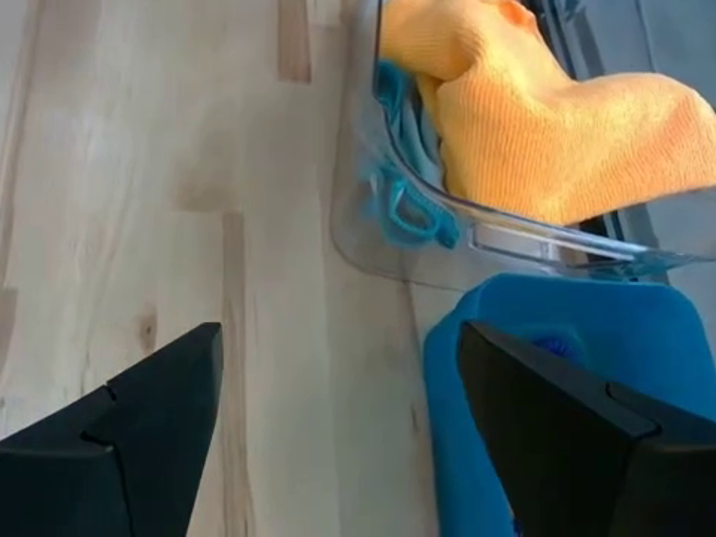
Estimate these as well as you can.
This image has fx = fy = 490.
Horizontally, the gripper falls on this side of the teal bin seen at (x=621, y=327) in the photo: left
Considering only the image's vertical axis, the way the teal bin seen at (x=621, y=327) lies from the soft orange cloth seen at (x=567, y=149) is down.
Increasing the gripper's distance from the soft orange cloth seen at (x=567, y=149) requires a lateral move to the left.
